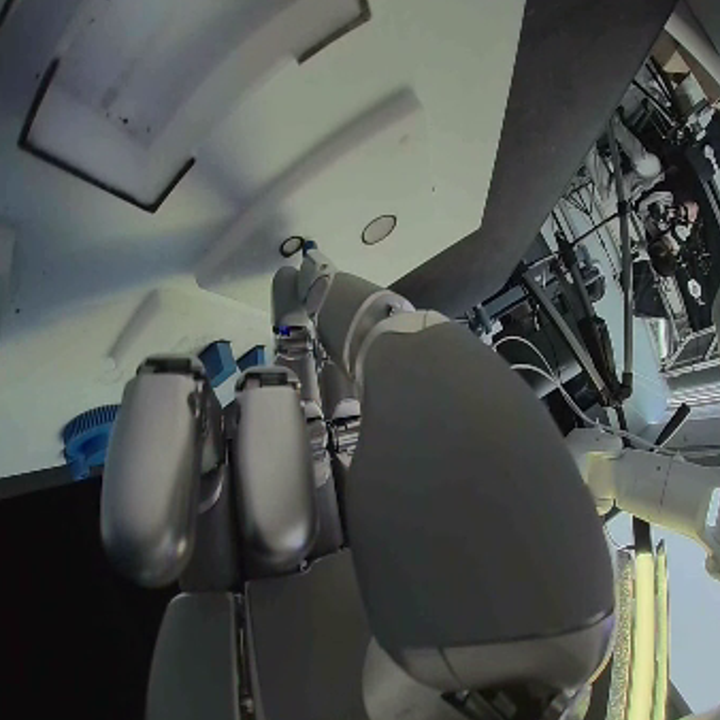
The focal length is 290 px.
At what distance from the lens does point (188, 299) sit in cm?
12.8

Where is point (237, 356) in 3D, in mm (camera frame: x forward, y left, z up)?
(200, 89, 2)

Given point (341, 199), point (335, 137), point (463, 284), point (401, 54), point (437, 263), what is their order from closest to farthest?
point (401, 54), point (335, 137), point (341, 199), point (437, 263), point (463, 284)

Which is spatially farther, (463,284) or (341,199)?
(463,284)

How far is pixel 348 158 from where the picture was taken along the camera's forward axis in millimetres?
102

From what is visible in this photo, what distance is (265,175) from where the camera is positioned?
9.6cm

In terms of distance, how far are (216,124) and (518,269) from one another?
637 millimetres

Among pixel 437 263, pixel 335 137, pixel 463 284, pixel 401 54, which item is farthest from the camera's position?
pixel 463 284

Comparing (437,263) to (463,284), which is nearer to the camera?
(437,263)

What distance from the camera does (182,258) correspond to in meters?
0.108

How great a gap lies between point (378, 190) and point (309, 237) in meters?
0.037

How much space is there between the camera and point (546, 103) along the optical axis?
0.394ft

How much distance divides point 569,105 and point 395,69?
5.59 inches

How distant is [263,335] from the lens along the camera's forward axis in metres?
0.201

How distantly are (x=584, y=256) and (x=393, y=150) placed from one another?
163.5 centimetres

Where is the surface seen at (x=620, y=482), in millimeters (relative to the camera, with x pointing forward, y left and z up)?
(321, -417, -157)

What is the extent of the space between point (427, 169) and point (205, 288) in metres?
0.118

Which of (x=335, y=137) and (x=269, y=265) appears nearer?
(x=335, y=137)

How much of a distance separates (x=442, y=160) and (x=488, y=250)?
0.707 feet

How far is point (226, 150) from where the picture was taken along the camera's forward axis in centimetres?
7.9

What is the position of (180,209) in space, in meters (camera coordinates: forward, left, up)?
(0.088, 0.066, 0.043)

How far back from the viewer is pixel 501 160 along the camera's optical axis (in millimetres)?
159

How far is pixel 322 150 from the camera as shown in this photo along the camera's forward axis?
0.098m
